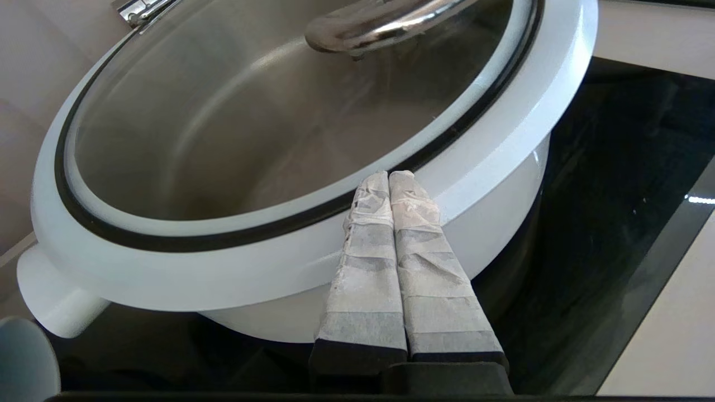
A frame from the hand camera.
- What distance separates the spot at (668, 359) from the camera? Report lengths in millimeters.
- 182 millimeters
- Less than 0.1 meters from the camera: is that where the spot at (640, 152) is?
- no
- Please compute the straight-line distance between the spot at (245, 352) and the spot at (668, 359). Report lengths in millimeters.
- 254 millimeters
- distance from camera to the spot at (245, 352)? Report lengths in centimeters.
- 26.2 centimeters
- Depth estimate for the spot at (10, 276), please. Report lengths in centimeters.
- 37.4 centimeters
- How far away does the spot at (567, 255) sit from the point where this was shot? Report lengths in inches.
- 8.8 inches
